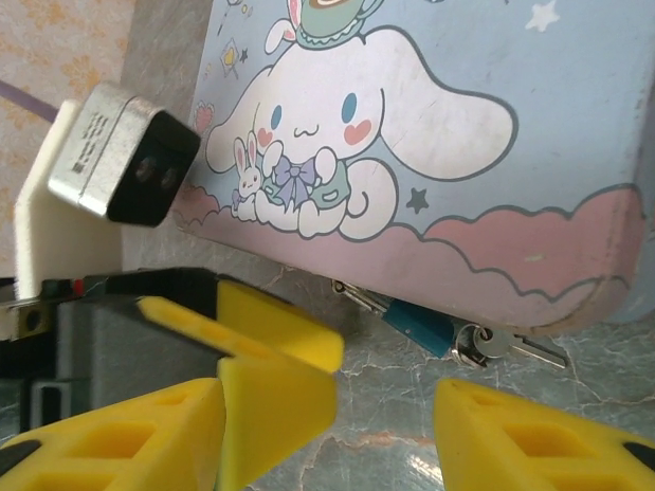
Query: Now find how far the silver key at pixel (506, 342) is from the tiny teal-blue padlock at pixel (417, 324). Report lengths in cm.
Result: About 3.1cm.
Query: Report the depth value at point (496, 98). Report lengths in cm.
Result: Point (496, 98) sits about 8.3cm away.
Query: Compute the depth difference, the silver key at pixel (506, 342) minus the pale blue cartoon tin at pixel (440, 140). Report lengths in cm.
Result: Roughly 5.3cm.
